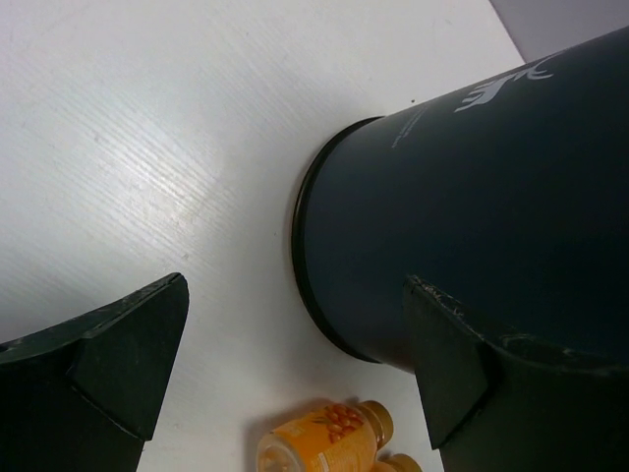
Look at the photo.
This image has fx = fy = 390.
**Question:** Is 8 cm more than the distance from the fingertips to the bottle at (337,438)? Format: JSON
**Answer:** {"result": false}

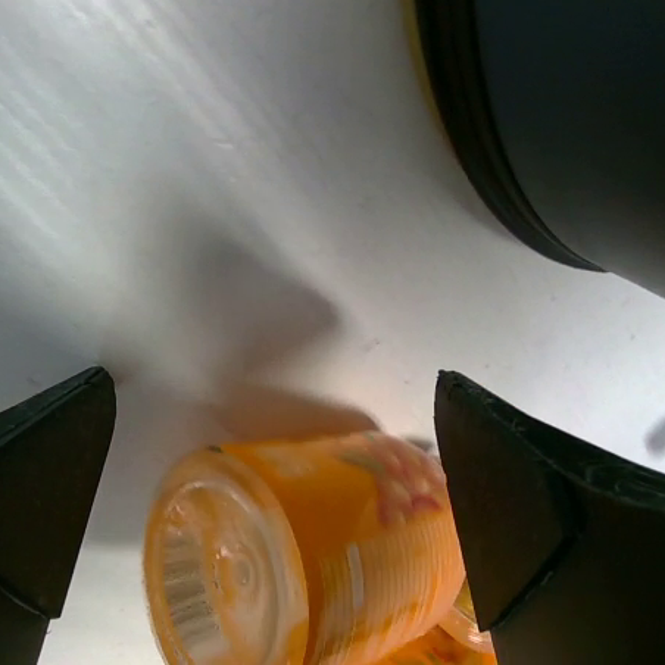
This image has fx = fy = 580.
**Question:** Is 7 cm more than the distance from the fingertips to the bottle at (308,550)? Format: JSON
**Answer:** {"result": true}

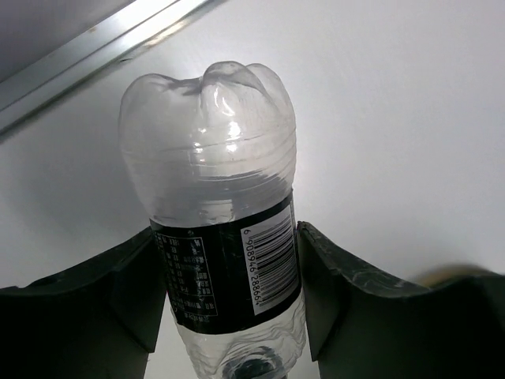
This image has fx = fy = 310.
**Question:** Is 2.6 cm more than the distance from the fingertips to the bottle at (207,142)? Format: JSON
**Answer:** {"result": false}

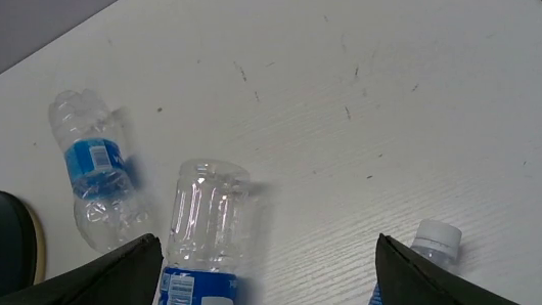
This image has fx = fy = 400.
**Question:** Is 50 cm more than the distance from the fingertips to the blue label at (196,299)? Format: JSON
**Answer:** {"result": true}

